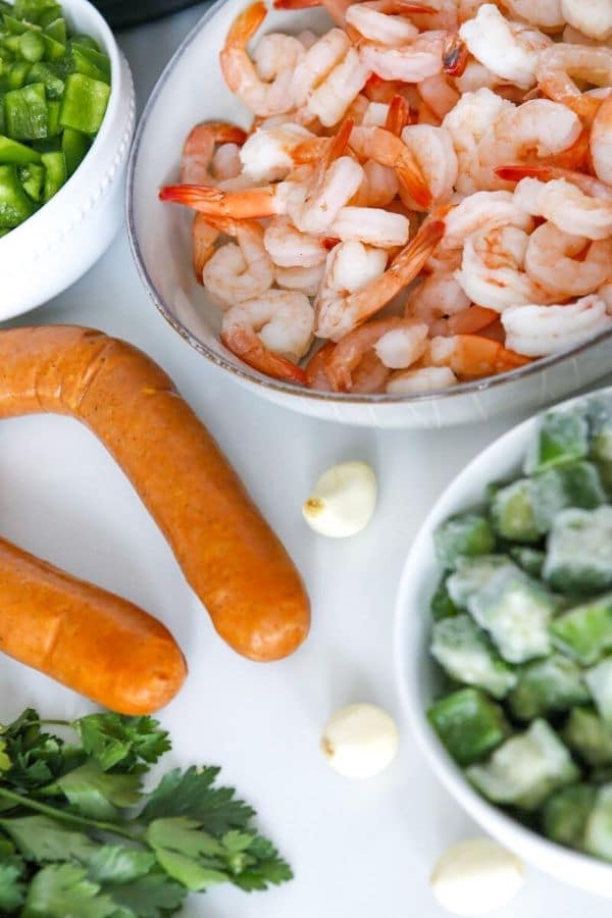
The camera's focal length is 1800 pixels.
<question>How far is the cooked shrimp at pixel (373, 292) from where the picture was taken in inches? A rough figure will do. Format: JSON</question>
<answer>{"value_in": 21}</answer>
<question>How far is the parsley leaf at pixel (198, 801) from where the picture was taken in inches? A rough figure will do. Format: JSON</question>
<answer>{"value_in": 20}</answer>
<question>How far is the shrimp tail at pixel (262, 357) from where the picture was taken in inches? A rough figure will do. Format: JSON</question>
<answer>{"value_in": 22}</answer>
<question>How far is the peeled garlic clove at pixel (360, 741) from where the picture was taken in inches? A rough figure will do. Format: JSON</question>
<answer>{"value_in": 20}</answer>
